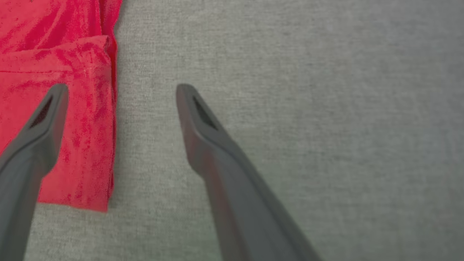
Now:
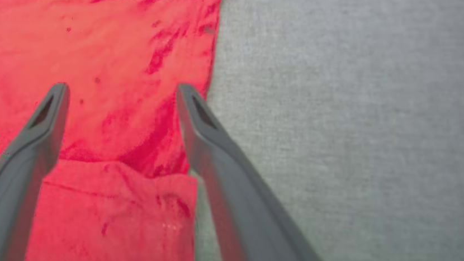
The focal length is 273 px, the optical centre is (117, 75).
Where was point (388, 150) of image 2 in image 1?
[326, 208]
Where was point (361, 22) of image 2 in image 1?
[304, 45]
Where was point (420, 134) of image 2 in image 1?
[361, 187]
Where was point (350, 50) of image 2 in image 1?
[289, 83]
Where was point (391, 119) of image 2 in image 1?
[330, 170]
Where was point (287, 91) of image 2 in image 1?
hidden
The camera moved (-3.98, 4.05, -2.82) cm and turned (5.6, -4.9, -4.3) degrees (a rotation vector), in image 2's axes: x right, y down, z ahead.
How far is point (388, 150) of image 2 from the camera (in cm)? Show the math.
Same point in image 1: (326, 208)
Lens distortion: too large to triangulate
Depth ≈ 13.4 cm
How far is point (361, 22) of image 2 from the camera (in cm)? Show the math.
Same point in image 1: (304, 45)
Lens distortion: too large to triangulate
Depth ≈ 17.1 cm
